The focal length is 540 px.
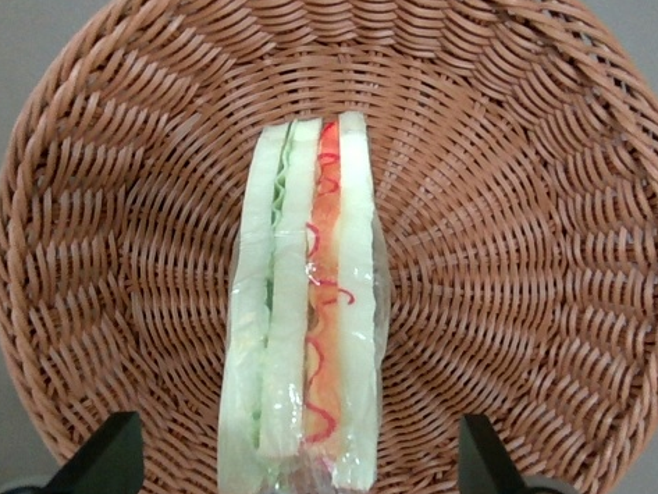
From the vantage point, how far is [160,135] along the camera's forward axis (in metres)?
0.254

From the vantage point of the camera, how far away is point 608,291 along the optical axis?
0.237 m

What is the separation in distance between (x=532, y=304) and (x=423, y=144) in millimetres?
95

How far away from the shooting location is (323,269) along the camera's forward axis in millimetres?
186

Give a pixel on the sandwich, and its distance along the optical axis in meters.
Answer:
[302,326], 0.176 meters

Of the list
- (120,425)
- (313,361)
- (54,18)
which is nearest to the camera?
(120,425)

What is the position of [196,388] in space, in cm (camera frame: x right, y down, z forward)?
(-6.8, 7.3, 27.9)

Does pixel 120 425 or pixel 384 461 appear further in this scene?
pixel 384 461

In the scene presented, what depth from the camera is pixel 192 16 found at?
21.3 centimetres

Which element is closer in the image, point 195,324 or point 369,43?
point 369,43

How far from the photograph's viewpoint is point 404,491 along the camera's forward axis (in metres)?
0.275

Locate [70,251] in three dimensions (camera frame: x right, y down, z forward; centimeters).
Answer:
(-11.7, 0.2, 24.7)

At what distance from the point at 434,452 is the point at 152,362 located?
0.153 m

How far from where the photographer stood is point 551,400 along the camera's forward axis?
25.7 cm

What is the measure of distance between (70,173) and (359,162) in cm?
12.4

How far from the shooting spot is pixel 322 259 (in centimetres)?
18.8

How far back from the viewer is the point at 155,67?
8.82 inches

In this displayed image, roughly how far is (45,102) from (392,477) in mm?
238
